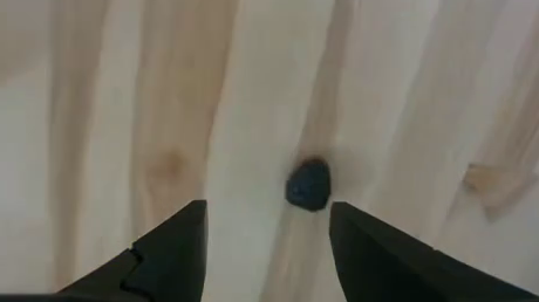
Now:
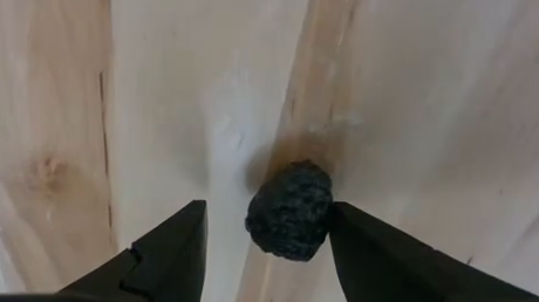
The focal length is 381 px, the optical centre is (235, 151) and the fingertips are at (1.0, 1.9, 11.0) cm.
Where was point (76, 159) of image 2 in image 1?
[189, 154]
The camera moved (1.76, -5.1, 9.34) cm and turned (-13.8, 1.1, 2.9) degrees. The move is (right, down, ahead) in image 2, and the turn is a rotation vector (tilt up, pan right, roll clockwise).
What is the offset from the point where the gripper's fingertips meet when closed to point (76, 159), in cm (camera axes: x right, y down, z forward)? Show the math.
Same point in image 1: (189, 154)
Lens distortion: small
Without the rotation = (189, 154) rotated by (13.8, -1.1, -2.9) degrees = (178, 63)
Parallax in x = 178 − 76 = 102 px
Pixels from centre = 178 − 235 = -57 px
Depth = (focal length × move right − pixels from centre × move ahead) ÷ parallax = (381 × 1.76 − (-57) × 9.34) ÷ 102 = (670.56 − (-532.38)) ÷ 102 = 1202.94 ÷ 102 = 11.8 cm
Right of the camera = (x − centre x) × depth ÷ focal length = (76 − 235) × 11.8 ÷ 381 = -4.9 cm
Down from the camera = (y − centre y) × depth ÷ focal length = (159 − 151) × 11.8 ÷ 381 = 0.2 cm
From the fingertips = (right, down, depth) − fingertips = (-4.9, 0.2, 11.8) − (1.0, 1.9, 11.0) = (-5.9, -1.7, 0.8) cm
Between the fingers? no
